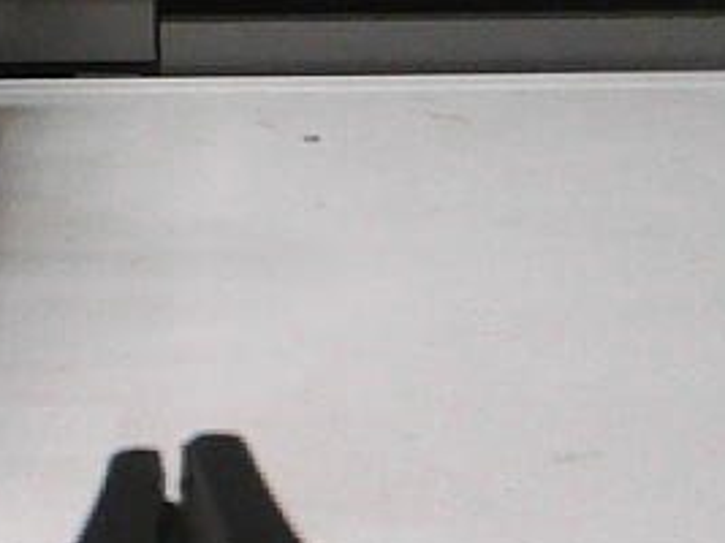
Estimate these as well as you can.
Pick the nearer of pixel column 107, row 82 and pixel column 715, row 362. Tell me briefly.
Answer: Closer: pixel column 715, row 362
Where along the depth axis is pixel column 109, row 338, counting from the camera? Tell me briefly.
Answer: Roughly 50cm from the viewpoint.
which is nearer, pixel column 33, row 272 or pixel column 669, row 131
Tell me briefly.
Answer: Pixel column 33, row 272.
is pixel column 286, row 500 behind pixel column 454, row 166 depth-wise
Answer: No
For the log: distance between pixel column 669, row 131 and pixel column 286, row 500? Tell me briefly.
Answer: That's roughly 35cm.
